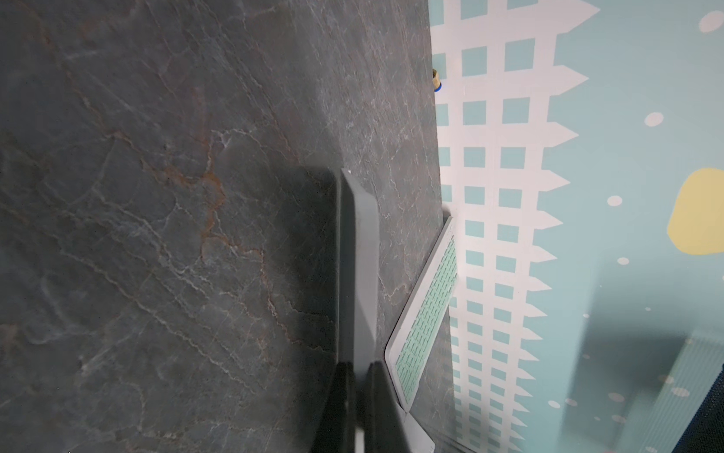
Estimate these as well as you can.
closer: the spot at pixel (694, 201) or the spot at pixel (183, 193): the spot at pixel (183, 193)
distant one of the spot at pixel (399, 135), the spot at pixel (106, 55): the spot at pixel (399, 135)
nearer item, the spot at pixel (648, 80) vs the spot at pixel (14, 400): the spot at pixel (14, 400)
the spot at pixel (217, 436) z distance from camera: 16 centimetres
line length the spot at pixel (14, 400) to the spot at pixel (399, 135): 29 centimetres
dist the spot at pixel (694, 201) to the spot at pixel (217, 436): 50 centimetres
